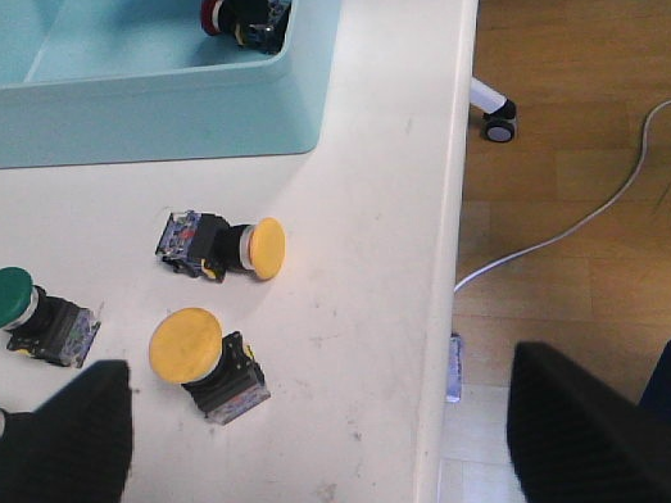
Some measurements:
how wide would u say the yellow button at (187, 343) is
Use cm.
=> 3.6
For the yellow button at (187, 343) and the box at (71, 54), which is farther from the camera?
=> box
